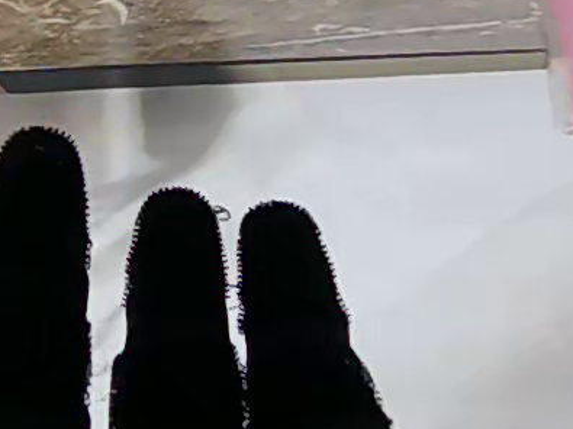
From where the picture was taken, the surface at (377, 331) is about 68.2 cm away.
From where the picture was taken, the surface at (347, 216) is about 68.5 cm away.
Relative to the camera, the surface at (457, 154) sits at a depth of 71.6 cm.
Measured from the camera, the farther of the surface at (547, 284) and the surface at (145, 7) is the surface at (547, 284).
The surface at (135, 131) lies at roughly 64.3 cm from the camera.
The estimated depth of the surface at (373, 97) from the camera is 70.0 cm.
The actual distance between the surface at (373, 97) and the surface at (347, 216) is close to 10.7 cm.
